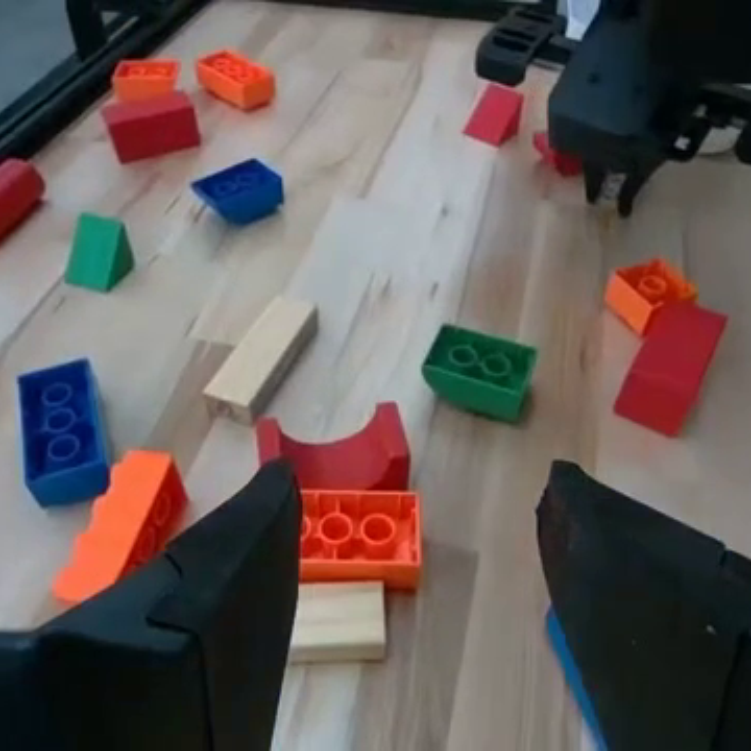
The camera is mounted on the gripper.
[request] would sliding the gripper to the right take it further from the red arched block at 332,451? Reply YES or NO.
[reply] YES
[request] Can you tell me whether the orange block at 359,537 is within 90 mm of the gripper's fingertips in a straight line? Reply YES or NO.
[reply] NO
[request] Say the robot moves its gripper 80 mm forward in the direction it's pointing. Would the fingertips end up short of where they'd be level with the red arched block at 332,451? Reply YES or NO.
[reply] YES
